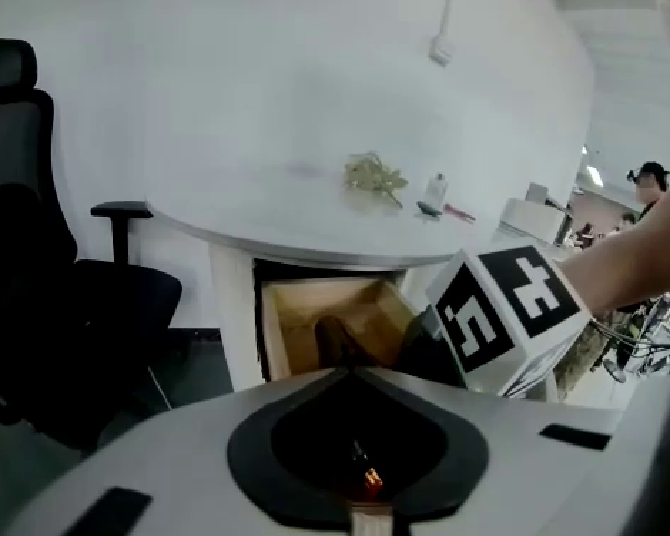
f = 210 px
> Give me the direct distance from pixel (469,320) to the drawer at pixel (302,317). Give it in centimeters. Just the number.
27.2
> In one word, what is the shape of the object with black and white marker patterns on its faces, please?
Cube
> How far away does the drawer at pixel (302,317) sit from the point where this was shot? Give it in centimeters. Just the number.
33.9
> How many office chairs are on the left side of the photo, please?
One office chair.
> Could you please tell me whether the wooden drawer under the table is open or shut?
The wooden drawer is open.
